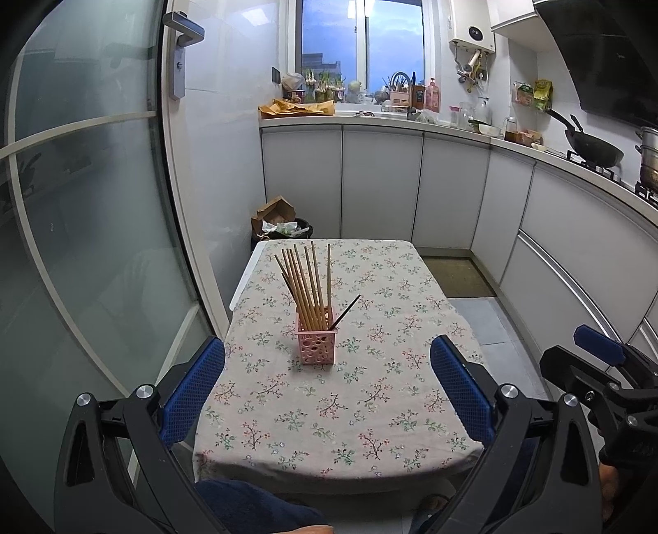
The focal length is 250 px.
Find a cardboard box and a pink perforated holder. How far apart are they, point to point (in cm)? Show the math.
Cardboard box: pixel (277, 210), depth ≈ 119.5 cm
Pink perforated holder: pixel (316, 345), depth ≈ 46.9 cm
Gap in the image plane ≈ 48.5 cm
Depth gap = 119.5 − 46.9 = 72.6 cm
Total distance = √(gap in the image plane² + depth gap²) = √(48.5² + 72.6²) = 87.3 cm
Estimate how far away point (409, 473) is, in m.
0.295
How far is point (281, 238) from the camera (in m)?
1.034
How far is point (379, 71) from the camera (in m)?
1.394
